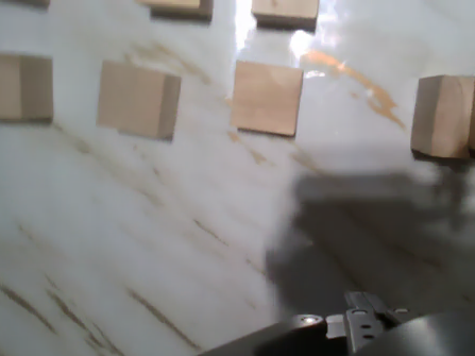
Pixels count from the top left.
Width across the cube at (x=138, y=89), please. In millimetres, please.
61

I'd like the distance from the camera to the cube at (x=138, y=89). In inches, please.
14

